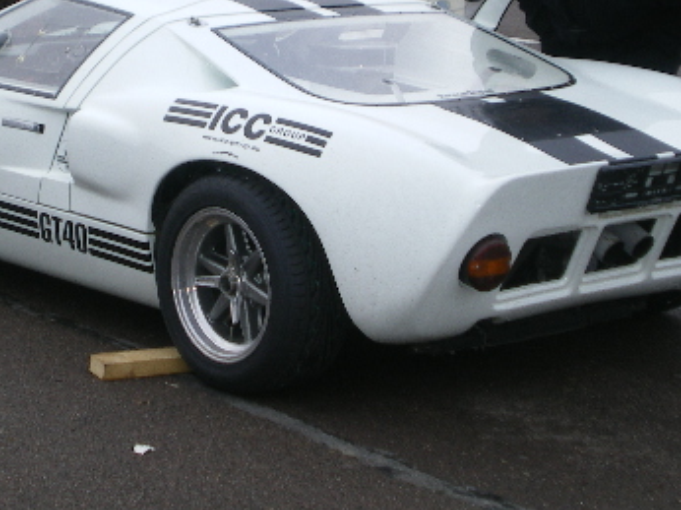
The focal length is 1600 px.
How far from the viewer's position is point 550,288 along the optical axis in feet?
14.7

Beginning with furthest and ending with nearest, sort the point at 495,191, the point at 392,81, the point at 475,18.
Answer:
the point at 475,18 > the point at 392,81 > the point at 495,191

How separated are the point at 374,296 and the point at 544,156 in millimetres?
600

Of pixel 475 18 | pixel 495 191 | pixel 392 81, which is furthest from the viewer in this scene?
pixel 475 18

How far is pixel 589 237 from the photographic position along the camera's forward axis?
4.48m

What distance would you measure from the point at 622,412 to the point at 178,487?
4.65 feet

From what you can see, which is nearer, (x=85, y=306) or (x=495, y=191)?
(x=495, y=191)

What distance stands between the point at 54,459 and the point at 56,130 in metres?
1.33

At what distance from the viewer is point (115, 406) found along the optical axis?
180 inches

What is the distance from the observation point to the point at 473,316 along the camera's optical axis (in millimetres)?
4327

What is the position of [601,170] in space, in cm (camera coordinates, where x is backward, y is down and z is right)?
(-439, -23, 71)

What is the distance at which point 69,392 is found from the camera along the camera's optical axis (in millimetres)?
4674

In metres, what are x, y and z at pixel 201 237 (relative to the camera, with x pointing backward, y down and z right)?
(-4.74, -0.05, -0.41)

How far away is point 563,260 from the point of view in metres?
4.50

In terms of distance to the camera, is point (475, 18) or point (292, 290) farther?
point (475, 18)

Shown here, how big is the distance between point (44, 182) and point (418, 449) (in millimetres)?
1594

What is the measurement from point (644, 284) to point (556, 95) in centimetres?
71

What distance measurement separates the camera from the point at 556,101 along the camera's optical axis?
497cm

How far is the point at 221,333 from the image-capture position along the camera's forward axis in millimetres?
4799

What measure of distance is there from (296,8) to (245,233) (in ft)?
3.31

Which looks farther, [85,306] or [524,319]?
[85,306]

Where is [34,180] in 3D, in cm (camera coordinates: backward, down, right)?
(-515, -24, -99)

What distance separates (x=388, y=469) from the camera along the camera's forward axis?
13.8ft
